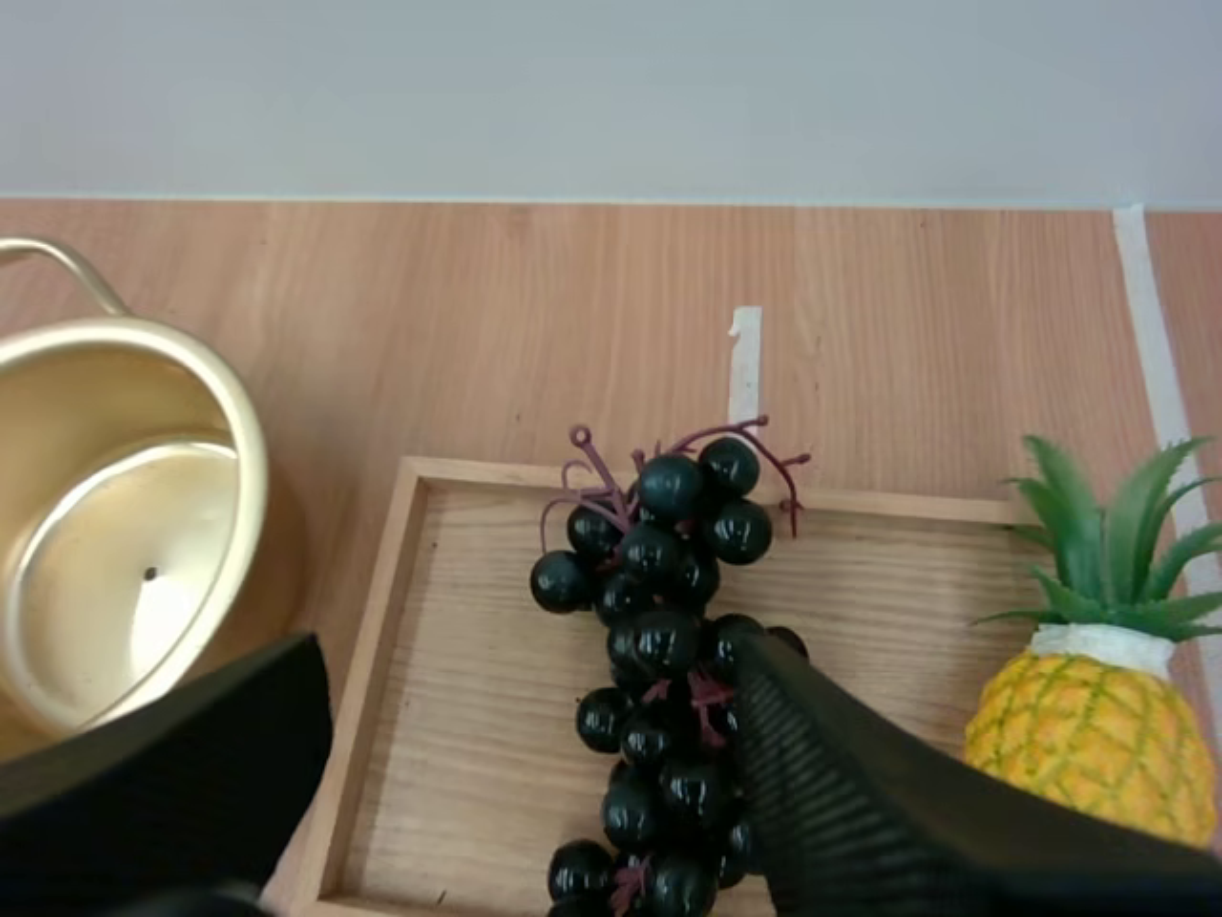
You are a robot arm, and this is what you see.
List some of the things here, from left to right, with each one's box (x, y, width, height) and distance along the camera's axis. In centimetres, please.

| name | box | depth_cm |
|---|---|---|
| gold metal bucket | [0, 239, 302, 519] | 30.5 |
| wooden tray | [294, 458, 741, 459] | 25.3 |
| black grape bunch | [529, 416, 281, 501] | 21.8 |
| yellow toy pineapple | [966, 437, 256, 409] | 18.8 |

